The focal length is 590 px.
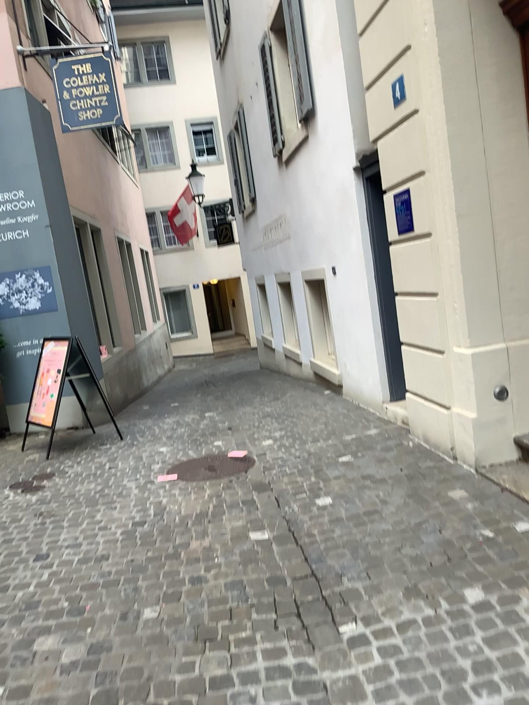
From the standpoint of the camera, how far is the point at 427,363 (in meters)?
3.96

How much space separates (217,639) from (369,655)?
0.60 meters

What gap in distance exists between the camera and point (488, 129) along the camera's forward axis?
343 centimetres

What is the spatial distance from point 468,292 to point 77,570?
2.69m

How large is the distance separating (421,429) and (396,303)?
94 cm

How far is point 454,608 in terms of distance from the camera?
2350 mm

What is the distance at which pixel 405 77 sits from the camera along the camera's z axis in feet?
12.0

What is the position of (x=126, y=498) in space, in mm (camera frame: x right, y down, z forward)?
(-942, 1062, 4055)

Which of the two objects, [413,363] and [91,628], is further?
[413,363]

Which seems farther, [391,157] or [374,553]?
[391,157]

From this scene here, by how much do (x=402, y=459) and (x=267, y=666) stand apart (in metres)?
2.09

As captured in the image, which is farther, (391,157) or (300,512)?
(391,157)

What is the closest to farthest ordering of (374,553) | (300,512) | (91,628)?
(91,628) < (374,553) < (300,512)

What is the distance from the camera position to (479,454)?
3627 millimetres

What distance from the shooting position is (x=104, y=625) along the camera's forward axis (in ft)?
8.28

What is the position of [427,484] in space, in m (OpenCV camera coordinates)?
(0.99, 0.84, 3.54)

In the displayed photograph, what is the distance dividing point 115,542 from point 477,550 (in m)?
1.93

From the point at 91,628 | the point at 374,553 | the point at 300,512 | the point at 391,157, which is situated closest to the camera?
the point at 91,628

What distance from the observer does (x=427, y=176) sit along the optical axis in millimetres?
3605

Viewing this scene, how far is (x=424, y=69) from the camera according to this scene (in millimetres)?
3455

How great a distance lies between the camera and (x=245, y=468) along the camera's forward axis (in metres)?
4.48

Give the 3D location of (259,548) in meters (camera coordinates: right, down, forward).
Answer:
(-0.02, 1.07, 3.09)

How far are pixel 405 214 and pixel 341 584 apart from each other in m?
2.45
